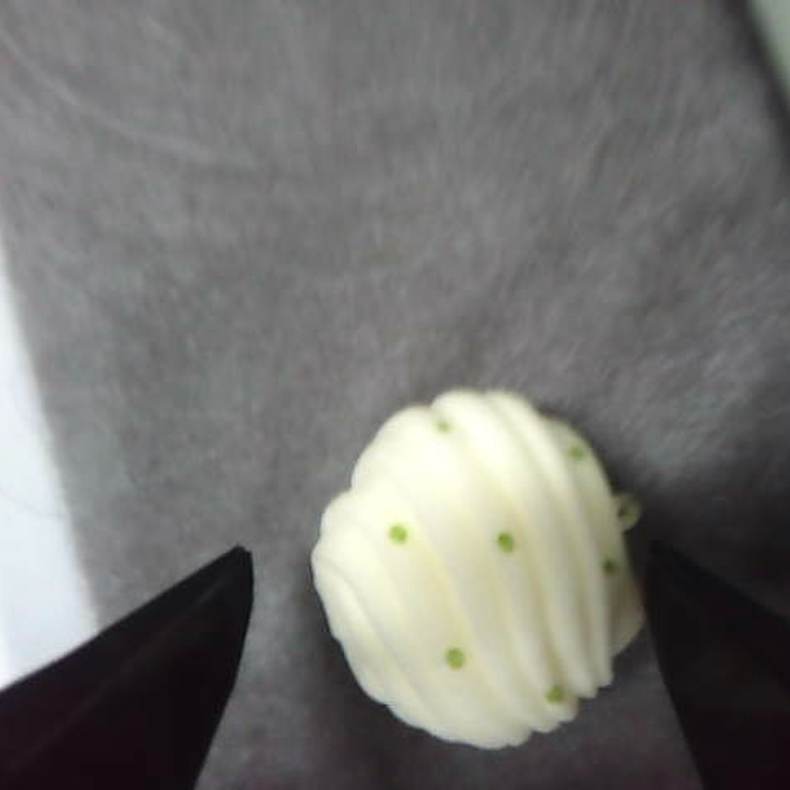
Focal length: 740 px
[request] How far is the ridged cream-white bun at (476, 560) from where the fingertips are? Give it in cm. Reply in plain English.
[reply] 1.4 cm.
